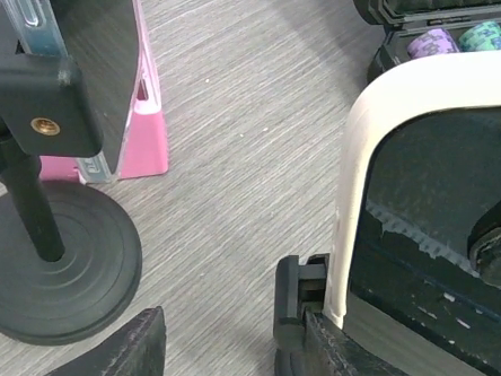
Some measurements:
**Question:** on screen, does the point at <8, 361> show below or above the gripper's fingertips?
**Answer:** below

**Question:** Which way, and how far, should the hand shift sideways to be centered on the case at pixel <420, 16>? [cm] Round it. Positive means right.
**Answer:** 15

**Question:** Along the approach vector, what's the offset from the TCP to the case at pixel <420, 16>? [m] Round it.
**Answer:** 0.33

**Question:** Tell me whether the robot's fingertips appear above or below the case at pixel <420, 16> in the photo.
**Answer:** below

